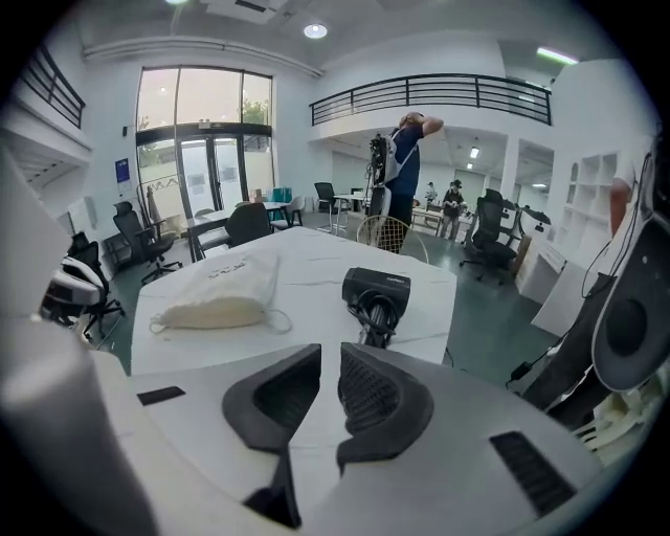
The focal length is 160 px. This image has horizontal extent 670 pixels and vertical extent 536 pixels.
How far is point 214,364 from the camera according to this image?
0.187m

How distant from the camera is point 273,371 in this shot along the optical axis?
0.069m

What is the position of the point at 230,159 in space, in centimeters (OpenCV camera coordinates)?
(-269.4, -280.9, 331.9)

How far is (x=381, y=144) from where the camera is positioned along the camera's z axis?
1155 mm

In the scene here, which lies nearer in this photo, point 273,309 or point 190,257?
point 273,309

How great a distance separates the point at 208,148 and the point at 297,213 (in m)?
3.472

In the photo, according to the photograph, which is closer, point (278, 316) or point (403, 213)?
point (278, 316)

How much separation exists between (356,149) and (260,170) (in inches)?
152.98

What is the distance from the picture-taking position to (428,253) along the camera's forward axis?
2.387m

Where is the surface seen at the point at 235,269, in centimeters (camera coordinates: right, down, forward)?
(-22.4, 1.0, 33.1)

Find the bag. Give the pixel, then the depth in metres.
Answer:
(221, 298), 0.241 metres

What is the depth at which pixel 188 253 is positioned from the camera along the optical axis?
232.6cm

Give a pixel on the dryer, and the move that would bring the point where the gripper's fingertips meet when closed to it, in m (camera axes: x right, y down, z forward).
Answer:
(377, 286), offset (0.083, -0.017, 0.155)

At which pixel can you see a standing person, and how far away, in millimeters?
(403, 158), 1138 millimeters

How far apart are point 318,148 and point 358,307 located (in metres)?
6.249

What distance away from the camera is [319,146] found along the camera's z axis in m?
4.841

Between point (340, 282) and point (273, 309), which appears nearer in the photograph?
point (273, 309)

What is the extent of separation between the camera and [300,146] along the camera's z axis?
4337 millimetres

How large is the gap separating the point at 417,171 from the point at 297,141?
466.3 cm

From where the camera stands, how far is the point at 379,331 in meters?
0.209
